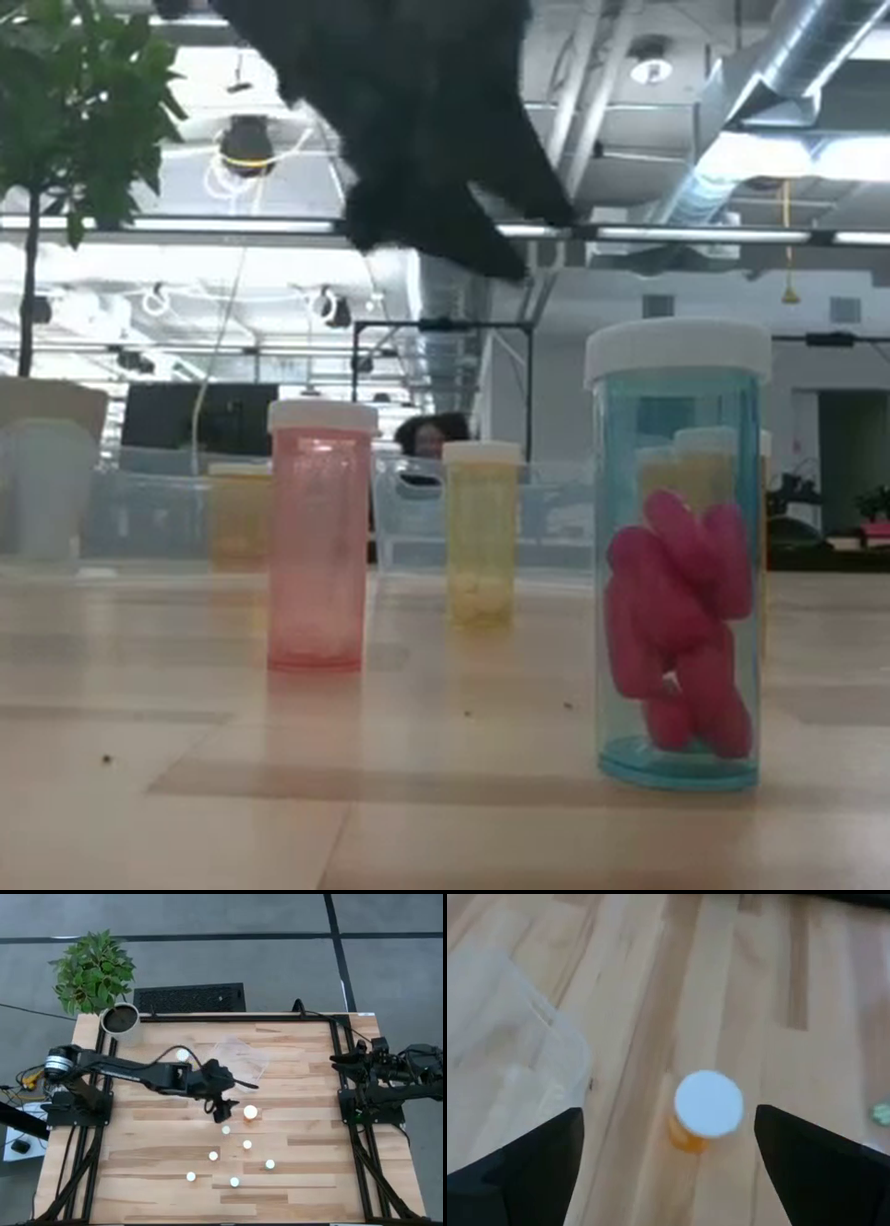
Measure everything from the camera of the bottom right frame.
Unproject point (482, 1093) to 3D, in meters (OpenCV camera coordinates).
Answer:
(-0.156, 0.028, 0.260)

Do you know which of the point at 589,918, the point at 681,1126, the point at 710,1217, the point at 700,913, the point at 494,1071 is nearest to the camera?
the point at 681,1126

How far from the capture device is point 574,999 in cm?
31.7

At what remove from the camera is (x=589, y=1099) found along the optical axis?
0.894ft

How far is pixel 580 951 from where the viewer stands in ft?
1.14

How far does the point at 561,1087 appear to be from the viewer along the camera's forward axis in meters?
0.27

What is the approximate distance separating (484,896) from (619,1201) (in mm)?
373

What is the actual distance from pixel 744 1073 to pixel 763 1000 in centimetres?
9.2

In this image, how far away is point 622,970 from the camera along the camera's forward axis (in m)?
0.34

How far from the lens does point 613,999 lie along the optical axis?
0.32m

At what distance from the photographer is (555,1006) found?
1.017ft

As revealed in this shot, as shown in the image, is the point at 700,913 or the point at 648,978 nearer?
the point at 648,978

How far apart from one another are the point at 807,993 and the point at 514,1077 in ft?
1.01

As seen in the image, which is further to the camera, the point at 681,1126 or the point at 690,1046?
the point at 690,1046

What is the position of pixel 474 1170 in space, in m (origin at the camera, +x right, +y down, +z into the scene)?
(-0.039, 0.022, 0.061)

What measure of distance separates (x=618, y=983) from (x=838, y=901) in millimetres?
321

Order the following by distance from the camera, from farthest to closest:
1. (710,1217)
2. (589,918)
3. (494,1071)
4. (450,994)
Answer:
(589,918) → (450,994) → (494,1071) → (710,1217)

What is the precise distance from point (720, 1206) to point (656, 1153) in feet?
0.20

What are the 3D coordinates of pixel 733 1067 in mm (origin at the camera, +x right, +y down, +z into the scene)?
(59, 7, 308)

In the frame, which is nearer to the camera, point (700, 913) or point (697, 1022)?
point (697, 1022)

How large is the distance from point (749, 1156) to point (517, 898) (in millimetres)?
379

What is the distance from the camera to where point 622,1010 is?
0.32m

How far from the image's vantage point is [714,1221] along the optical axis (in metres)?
0.24
